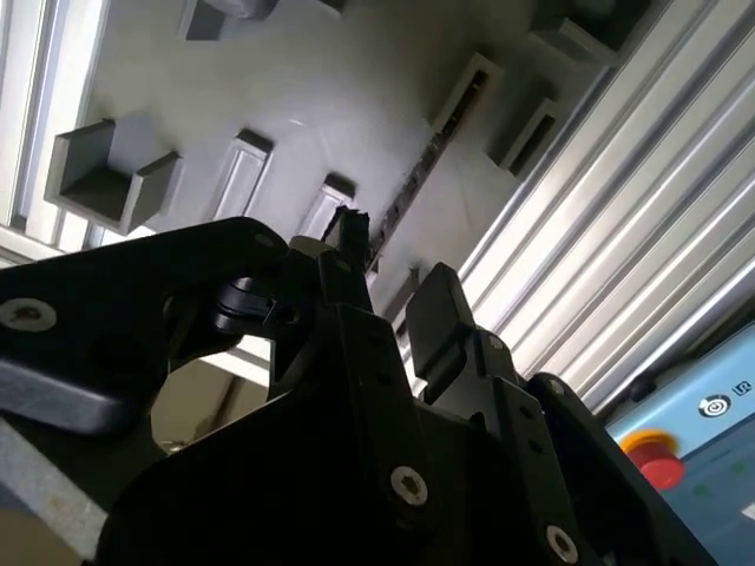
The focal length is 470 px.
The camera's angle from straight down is 29 degrees.
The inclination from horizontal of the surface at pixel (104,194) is 85 degrees.
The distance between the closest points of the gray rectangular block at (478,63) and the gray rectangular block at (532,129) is 2.0 cm.
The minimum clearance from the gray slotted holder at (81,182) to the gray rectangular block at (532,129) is 15.3 cm.
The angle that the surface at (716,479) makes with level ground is 1 degree.
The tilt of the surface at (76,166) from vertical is 4 degrees.
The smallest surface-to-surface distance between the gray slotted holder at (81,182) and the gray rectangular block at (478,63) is 12.4 cm.
